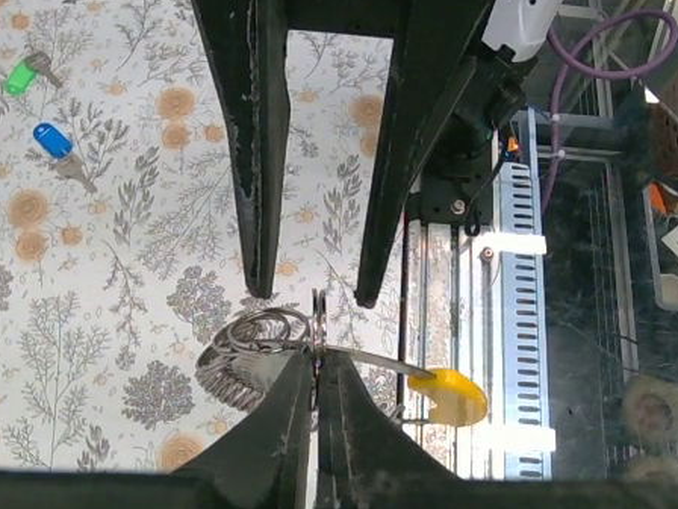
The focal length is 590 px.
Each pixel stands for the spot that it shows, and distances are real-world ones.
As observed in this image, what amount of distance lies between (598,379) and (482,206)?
0.194 m

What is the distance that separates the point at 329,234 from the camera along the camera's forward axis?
57.2 centimetres

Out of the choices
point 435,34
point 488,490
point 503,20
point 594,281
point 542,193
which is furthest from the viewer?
point 542,193

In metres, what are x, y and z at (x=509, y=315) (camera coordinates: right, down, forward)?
(0.158, 0.057, 0.548)

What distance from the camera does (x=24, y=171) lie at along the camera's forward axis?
1.919ft

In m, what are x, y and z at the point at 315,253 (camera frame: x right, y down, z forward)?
(-0.022, 0.000, 0.564)

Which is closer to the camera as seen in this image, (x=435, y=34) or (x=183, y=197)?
(x=435, y=34)

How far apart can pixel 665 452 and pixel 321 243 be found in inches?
14.13

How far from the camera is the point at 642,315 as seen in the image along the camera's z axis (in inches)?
21.79

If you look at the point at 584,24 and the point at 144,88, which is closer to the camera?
the point at 144,88

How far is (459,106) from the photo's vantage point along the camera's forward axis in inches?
19.82

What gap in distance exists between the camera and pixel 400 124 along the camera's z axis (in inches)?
4.87

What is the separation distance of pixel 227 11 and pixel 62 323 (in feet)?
1.588

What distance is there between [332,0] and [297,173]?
43.9 centimetres

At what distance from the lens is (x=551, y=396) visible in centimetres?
52.0

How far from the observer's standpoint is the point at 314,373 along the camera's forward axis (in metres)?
0.125

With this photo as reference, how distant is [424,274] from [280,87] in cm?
43.2

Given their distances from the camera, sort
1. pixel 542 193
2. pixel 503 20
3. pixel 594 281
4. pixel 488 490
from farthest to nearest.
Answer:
pixel 542 193
pixel 594 281
pixel 503 20
pixel 488 490

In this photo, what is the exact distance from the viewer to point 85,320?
0.529 m

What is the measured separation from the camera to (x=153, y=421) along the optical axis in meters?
0.497

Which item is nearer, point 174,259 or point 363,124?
point 174,259

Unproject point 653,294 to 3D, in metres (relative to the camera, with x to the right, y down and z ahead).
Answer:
(0.300, 0.038, 0.563)

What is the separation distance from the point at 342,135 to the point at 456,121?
0.122 metres
